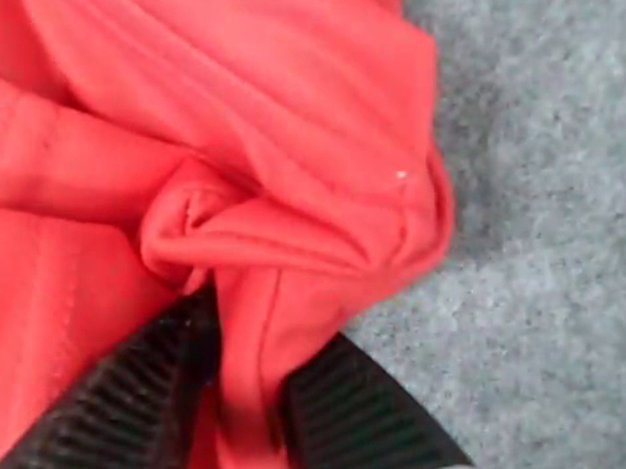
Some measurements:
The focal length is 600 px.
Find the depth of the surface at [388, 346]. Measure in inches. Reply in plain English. Somewhere near 4.8 inches.
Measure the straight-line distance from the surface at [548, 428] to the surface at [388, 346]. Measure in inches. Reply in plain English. I'd say 1.5 inches.
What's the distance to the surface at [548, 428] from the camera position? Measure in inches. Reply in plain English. Maybe 5.1 inches.
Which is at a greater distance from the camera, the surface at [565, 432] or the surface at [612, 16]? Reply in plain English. Looks like the surface at [565, 432].
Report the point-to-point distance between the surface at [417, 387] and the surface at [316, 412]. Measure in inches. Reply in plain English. 1.6 inches or so.
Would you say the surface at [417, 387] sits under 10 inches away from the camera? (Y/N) Y
